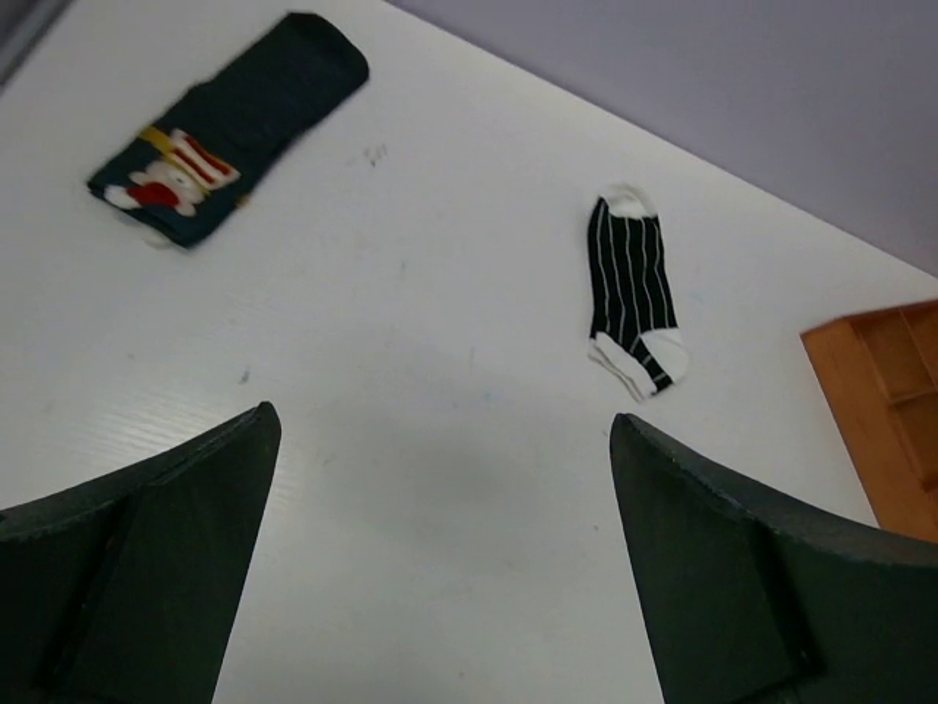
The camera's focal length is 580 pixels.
- range to the striped sock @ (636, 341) from gripper tips: 381 mm
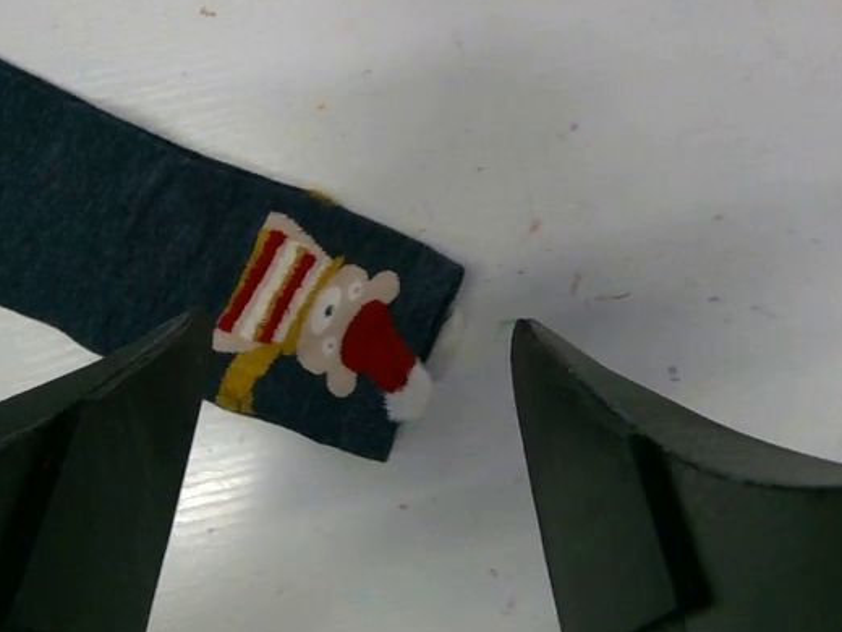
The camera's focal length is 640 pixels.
- range to the dark navy sock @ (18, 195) from gripper tips: 153 mm
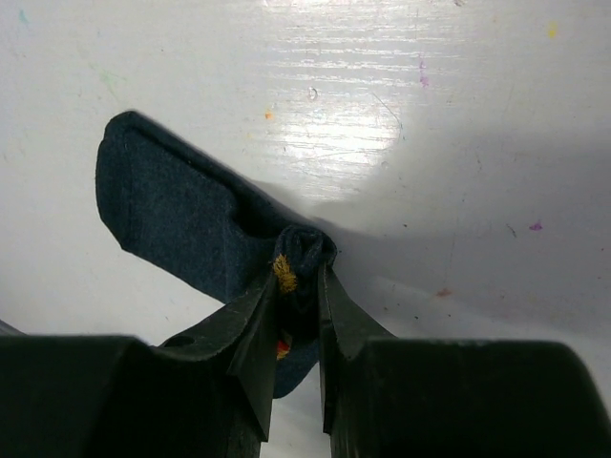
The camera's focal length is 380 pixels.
- range to the half-rolled navy sock from gripper tips: 76 mm
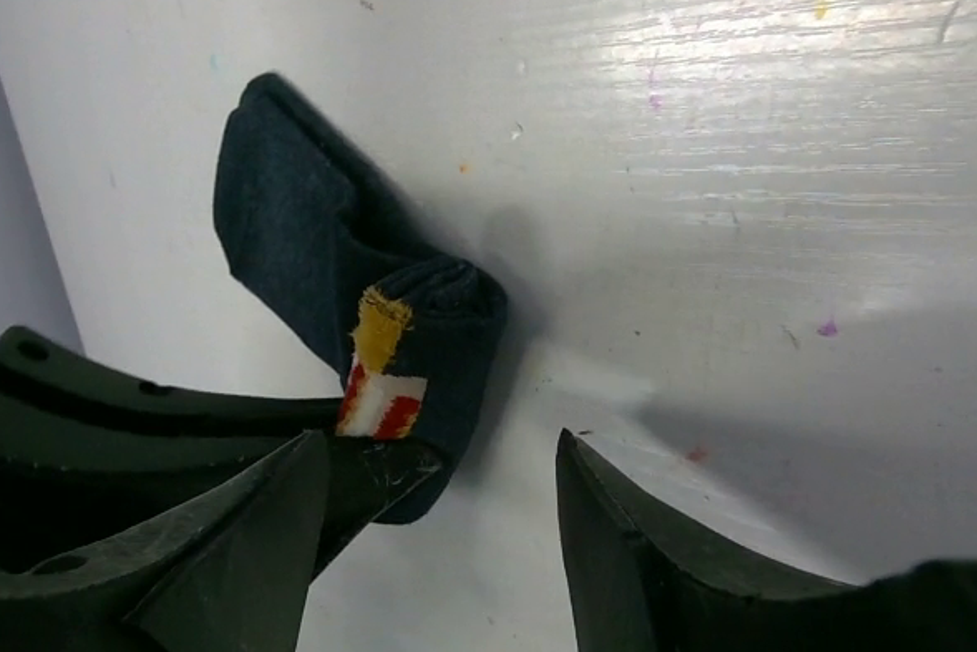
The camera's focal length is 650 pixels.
- range to the half-rolled navy sock from gripper tips: 32 mm
